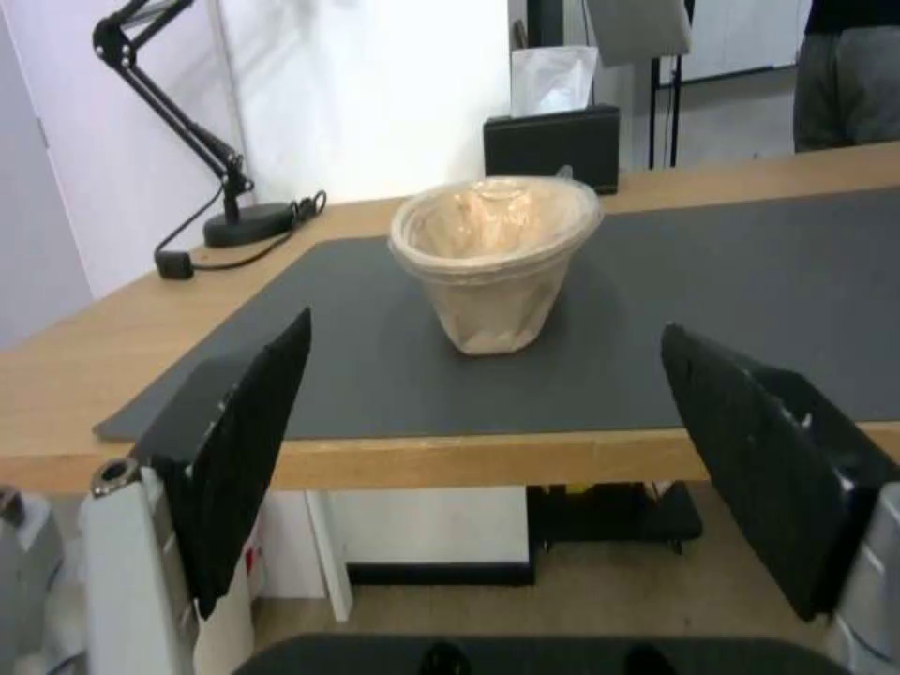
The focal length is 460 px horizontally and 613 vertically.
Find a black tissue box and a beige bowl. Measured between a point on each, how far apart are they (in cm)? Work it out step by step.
Black tissue box: pixel (523, 146), depth ≈ 67.0 cm
Beige bowl: pixel (526, 218), depth ≈ 40.2 cm
Offset across the image ≈ 14.0 cm
Depth offset = 67.0 - 40.2 = 26.8 cm
Total distance = sqrt(offset across the image^2 + depth offset^2) = sqrt(14.0^2 + 26.8^2) = 30.2 cm
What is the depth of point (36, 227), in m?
0.874
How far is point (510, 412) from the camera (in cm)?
27.2
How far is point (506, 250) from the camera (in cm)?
39.8
